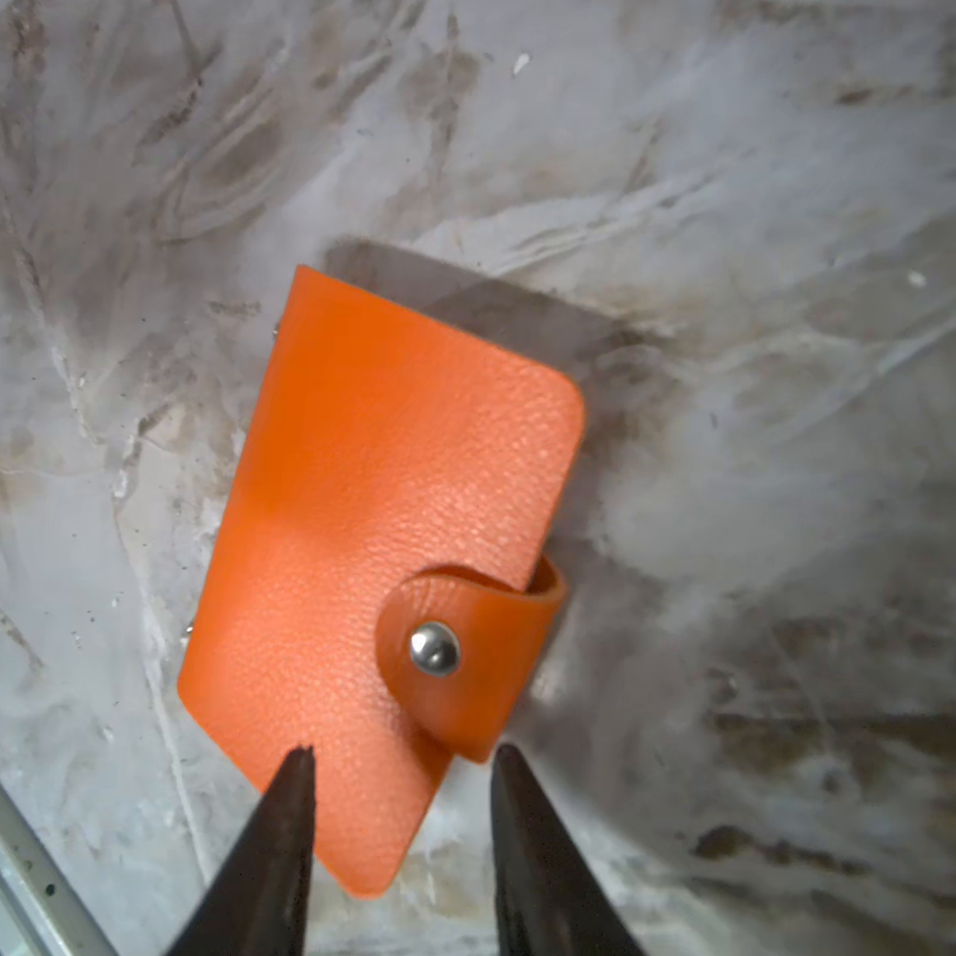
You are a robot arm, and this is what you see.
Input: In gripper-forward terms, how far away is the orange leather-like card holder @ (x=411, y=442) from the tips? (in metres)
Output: The gripper's remaining advance to be level with the orange leather-like card holder @ (x=411, y=442) is 0.031 m.
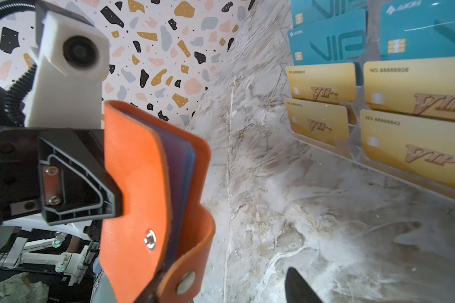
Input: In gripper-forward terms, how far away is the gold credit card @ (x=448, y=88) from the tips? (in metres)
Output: The gripper's remaining advance to be level with the gold credit card @ (x=448, y=88) is 0.061 m.
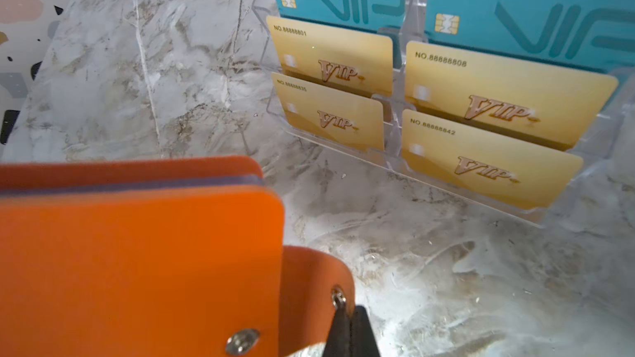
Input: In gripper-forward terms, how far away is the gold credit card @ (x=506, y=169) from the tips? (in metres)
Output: The gripper's remaining advance to be level with the gold credit card @ (x=506, y=169) is 0.067 m.
